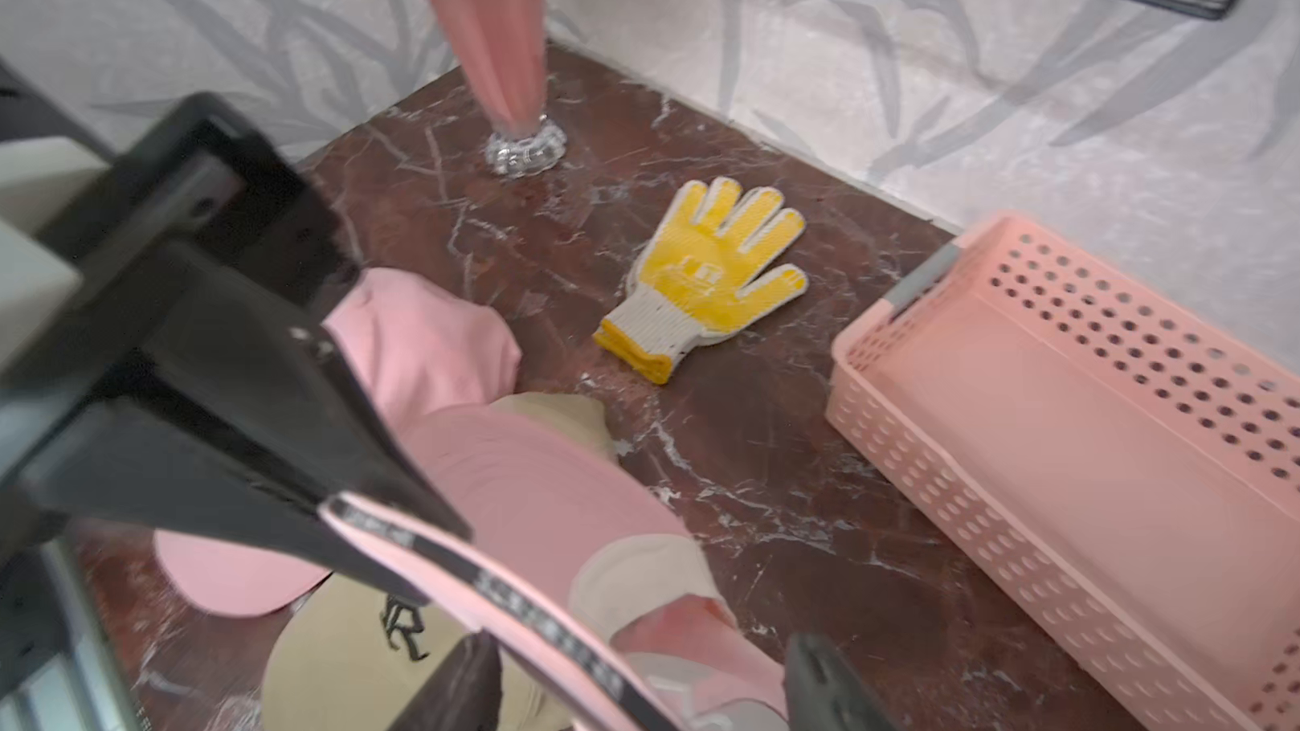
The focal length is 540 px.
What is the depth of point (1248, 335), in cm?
44.4
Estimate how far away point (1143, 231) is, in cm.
45.3
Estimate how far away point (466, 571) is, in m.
0.09
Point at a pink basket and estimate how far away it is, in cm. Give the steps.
Pixel: (1195, 516)
Edge pixels: (1060, 643), (1239, 344)
Size in the image = sqrt((1239 - 1060)**2 + (643 - 344)**2) = 348 px
Actual size ~ 22.1 cm
Distance = focal length * actual size / size in the image = 540 * 22.1 / 348 = 34.3 cm
